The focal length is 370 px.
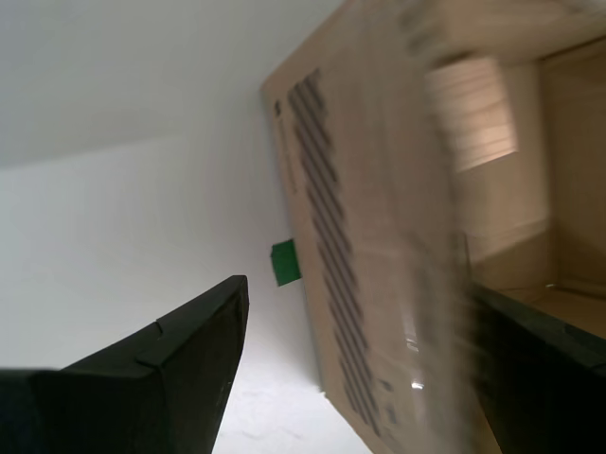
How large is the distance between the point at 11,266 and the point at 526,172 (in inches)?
13.56

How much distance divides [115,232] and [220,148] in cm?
7.0

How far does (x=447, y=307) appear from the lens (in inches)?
4.06

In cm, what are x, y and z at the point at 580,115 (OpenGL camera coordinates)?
(20.1, 8.7, -27.4)

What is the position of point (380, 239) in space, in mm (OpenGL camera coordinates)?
(26, -3, -138)

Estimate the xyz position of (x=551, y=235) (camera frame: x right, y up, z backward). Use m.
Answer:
(0.206, -0.003, -0.315)

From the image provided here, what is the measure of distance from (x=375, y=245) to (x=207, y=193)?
10.7 cm

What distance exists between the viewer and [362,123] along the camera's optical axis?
131 mm

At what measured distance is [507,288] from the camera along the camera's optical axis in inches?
11.86

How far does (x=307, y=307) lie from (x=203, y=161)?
0.11 m

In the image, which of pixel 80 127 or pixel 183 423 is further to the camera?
pixel 80 127

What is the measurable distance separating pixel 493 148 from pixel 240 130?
154 millimetres

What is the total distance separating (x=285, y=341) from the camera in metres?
0.23

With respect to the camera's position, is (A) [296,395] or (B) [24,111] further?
(A) [296,395]

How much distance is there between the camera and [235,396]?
0.22 metres

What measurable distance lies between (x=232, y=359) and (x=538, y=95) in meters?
0.32

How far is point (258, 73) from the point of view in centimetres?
21.1

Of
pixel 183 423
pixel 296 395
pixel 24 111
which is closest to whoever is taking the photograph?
pixel 183 423

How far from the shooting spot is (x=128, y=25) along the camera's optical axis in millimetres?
182

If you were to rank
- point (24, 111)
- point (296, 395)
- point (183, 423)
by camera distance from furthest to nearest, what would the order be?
point (296, 395) → point (24, 111) → point (183, 423)

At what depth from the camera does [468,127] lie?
0.717 feet

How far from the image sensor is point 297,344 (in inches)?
9.27

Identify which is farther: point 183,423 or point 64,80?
point 64,80
